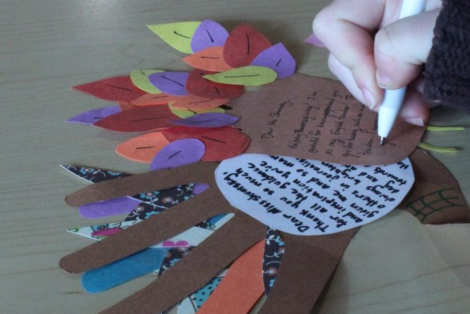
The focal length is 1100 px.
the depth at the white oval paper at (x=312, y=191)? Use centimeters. about 59.0 centimeters
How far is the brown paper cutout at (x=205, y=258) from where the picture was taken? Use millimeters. about 547 millimeters
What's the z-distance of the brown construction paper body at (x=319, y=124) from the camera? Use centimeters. about 65.4 centimeters
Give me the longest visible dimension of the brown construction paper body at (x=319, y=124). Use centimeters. about 11.3 centimeters
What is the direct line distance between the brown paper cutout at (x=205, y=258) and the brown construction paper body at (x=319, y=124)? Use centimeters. about 14.3 centimeters
